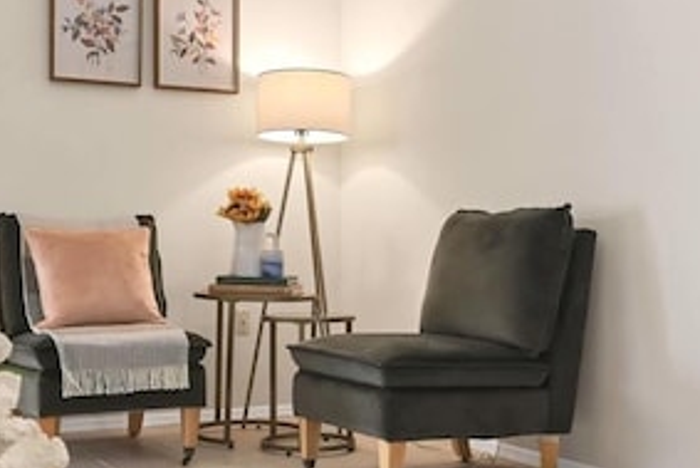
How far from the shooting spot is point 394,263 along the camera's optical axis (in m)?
4.72

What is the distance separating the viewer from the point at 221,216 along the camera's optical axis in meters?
4.51

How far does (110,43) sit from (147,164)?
549 mm

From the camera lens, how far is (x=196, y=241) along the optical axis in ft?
15.7

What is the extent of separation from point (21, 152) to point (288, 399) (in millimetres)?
1656

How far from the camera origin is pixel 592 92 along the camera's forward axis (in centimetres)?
362

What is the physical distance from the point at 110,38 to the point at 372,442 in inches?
81.0

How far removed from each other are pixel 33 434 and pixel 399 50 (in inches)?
146

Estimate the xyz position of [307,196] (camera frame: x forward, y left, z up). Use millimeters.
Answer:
(4818, 193, 168)

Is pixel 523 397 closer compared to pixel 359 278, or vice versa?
pixel 523 397

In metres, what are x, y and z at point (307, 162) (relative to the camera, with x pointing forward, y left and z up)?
(4.83, 0.19, 0.32)

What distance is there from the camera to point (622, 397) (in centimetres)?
349

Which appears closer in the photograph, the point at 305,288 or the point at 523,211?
the point at 523,211

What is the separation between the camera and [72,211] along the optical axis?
452 centimetres

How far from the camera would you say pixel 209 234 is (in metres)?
4.82

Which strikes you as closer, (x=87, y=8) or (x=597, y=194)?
(x=597, y=194)

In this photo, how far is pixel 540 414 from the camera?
3366 mm

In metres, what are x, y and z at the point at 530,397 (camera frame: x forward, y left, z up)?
(3.35, -0.56, -0.51)

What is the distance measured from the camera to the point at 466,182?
4.23 m

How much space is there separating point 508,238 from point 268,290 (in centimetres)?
114

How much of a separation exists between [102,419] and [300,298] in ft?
3.51
